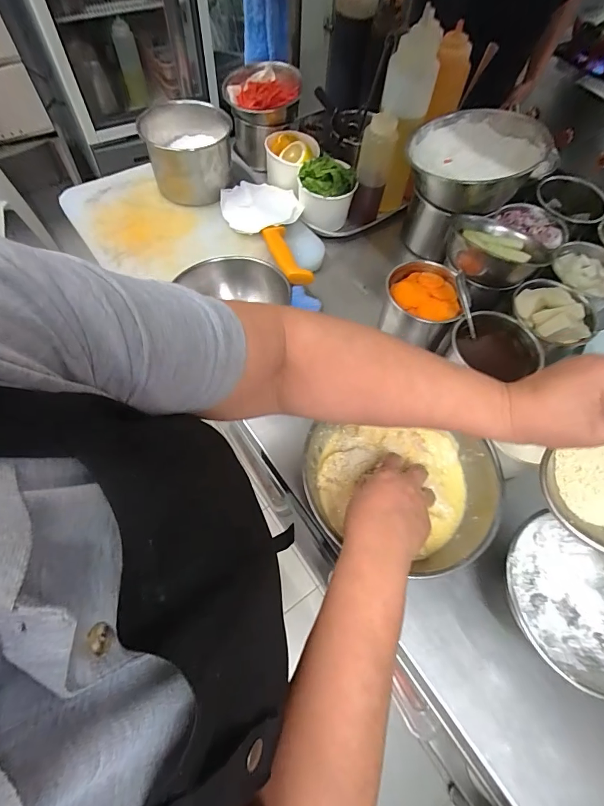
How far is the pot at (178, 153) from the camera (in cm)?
66.1
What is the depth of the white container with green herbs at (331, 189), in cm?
67.5
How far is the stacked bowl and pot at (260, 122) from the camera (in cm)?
74.6
